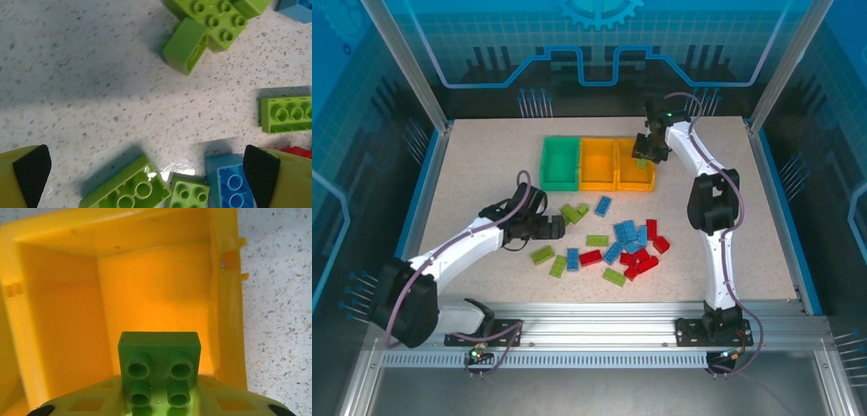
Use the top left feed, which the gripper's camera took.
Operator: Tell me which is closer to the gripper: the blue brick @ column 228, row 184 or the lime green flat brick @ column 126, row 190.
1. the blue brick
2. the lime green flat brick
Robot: 2.
